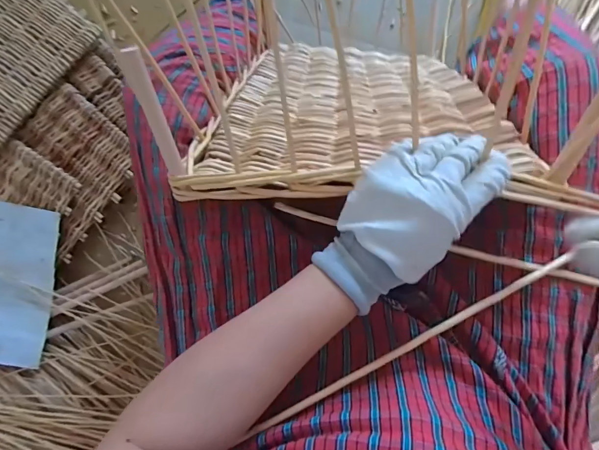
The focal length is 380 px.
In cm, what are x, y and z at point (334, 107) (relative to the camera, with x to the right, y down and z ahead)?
(4.5, -15.2, 48.5)

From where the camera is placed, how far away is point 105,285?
2.543 feet

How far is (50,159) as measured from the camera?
720 mm

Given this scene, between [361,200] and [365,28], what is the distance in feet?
1.923

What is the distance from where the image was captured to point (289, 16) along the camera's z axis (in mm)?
744

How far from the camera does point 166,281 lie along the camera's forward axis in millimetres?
410

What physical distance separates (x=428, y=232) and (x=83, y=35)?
786mm

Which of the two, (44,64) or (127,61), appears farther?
(44,64)

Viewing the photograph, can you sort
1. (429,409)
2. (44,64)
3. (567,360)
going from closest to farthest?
(429,409) < (567,360) < (44,64)

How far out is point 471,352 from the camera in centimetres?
36.8

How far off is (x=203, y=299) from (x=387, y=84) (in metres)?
0.394

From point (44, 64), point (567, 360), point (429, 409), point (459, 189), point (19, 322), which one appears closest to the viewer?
point (459, 189)

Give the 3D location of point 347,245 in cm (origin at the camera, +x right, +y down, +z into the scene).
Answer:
(3.9, 1.7, 31.2)

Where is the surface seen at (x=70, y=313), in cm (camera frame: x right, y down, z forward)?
(-44.8, 17.3, 75.1)

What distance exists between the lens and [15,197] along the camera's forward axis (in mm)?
717

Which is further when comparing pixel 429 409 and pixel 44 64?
pixel 44 64

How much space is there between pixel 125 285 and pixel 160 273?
1.404 feet

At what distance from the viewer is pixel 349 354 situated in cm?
38.3

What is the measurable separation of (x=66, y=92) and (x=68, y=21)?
142 millimetres

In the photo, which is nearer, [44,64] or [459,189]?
[459,189]

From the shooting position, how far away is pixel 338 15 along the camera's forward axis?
29.68 inches

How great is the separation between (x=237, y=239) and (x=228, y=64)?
26.2 cm

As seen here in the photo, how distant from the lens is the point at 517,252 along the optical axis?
0.362m
